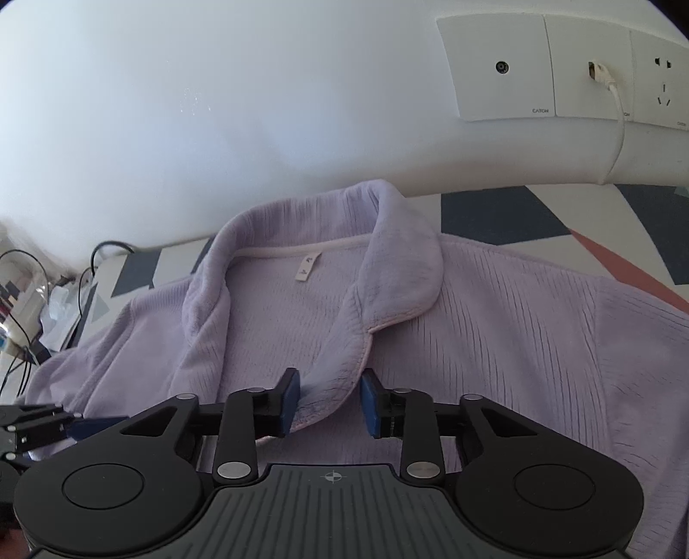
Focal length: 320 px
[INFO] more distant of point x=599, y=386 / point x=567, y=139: point x=567, y=139
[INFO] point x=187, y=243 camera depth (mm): 356
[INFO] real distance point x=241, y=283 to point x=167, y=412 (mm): 194
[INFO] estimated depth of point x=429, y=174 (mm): 254
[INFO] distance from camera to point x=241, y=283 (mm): 265
